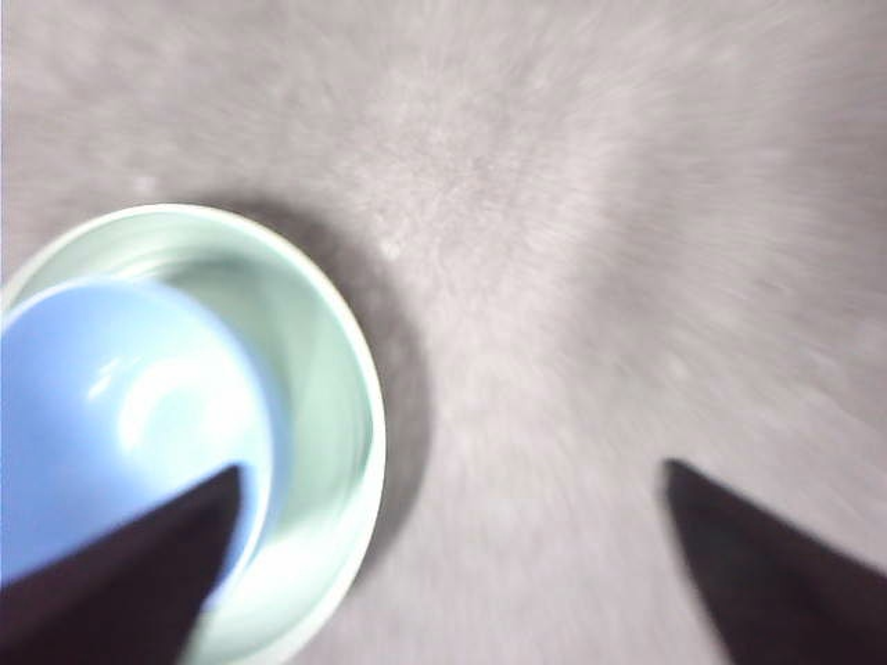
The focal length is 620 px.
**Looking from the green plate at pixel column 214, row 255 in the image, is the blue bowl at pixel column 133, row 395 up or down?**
down

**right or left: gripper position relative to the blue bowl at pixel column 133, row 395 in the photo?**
right

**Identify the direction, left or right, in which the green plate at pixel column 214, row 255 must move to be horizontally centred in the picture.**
right

